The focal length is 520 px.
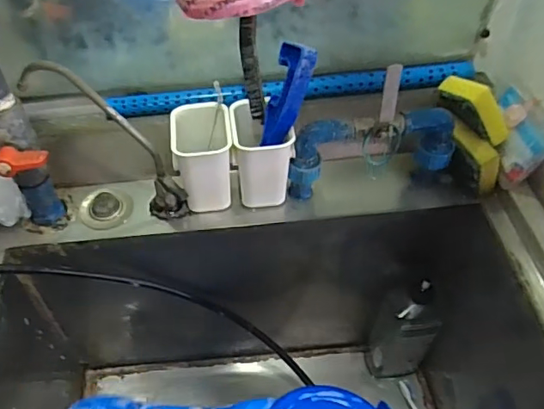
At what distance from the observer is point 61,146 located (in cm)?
69.3

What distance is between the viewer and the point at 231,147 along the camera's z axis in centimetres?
62.6

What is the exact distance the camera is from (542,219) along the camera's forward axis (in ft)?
2.163

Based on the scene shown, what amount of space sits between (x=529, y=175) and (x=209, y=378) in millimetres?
624

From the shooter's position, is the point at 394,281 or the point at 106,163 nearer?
the point at 106,163

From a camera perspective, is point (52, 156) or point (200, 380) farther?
point (200, 380)

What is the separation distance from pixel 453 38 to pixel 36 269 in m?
0.623

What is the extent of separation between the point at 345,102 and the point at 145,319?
0.604 m

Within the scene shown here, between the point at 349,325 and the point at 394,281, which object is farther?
the point at 349,325

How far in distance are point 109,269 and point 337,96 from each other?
0.395 m

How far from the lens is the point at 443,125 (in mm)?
652

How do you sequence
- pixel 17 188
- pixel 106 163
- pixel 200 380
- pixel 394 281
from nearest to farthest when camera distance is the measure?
pixel 17 188 → pixel 106 163 → pixel 394 281 → pixel 200 380

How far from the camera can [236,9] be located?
10.25 inches

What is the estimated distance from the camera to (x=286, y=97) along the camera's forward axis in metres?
0.600

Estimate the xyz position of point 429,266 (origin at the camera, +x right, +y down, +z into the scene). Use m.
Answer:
(0.224, 0.093, 0.795)

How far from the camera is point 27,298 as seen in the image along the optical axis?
692 millimetres

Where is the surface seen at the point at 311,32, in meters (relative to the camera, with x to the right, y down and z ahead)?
(0.045, -0.216, 0.689)

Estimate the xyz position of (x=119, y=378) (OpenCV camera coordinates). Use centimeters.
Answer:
(-29.3, 33.0, 94.3)

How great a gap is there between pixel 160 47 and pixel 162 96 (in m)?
0.066

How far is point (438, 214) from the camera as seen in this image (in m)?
0.783

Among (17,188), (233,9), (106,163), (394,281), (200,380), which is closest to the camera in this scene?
(233,9)

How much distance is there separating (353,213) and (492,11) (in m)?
0.303

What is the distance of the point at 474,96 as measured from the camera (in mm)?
657
